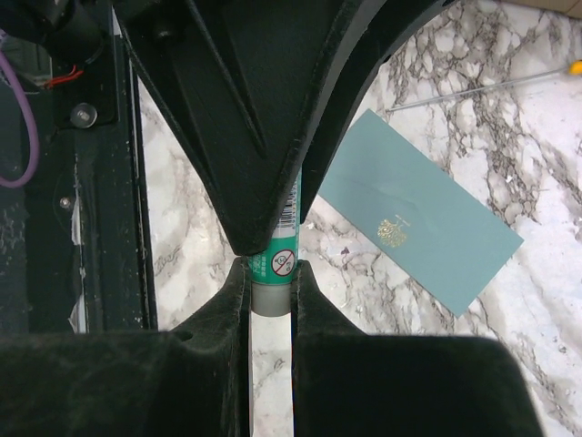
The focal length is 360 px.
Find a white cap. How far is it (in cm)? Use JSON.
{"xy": [271, 299], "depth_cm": 12.8}
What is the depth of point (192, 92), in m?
0.109
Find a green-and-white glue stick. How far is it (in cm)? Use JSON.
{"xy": [271, 266], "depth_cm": 12.7}
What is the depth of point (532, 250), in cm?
37.8
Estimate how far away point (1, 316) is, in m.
0.383
